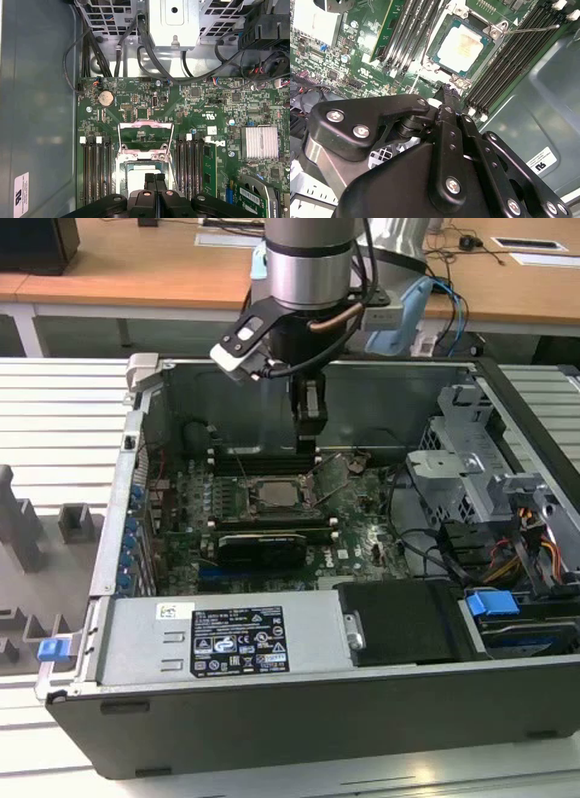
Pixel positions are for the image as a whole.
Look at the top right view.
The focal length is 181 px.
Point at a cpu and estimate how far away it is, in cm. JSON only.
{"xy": [464, 43], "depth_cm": 20.4}
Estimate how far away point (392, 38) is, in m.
0.208
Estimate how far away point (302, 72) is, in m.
0.238
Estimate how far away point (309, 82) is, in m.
0.245
